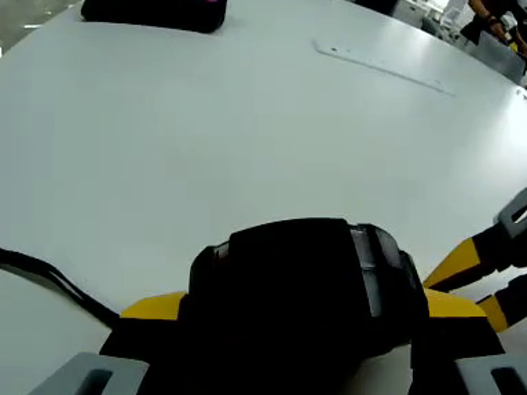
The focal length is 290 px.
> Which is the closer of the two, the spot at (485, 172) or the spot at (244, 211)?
the spot at (244, 211)
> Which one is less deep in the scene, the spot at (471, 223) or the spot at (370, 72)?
The spot at (471, 223) is the nearer one.
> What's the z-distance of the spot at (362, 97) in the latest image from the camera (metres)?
Looks like 0.343 meters.
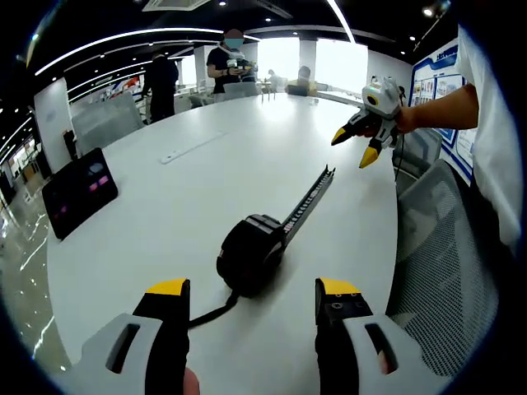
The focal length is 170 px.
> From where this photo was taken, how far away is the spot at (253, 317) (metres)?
0.173 meters, roughly.
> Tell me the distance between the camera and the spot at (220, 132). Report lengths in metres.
About 0.636 meters from the camera.
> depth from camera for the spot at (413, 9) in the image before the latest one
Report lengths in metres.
2.683 meters from the camera.
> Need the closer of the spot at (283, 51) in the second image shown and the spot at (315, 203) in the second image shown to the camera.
The spot at (315, 203) in the second image shown is nearer.
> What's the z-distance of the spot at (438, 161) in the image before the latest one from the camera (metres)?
About 0.287 meters from the camera.
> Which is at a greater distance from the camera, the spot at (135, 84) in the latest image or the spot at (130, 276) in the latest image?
The spot at (135, 84) in the latest image, by depth.
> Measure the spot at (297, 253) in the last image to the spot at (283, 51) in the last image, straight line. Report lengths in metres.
They're about 5.828 meters apart.
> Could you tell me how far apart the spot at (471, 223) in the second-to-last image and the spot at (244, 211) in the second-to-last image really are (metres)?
About 0.217 meters apart.
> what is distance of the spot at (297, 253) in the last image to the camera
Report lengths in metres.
Approximately 0.242 meters.
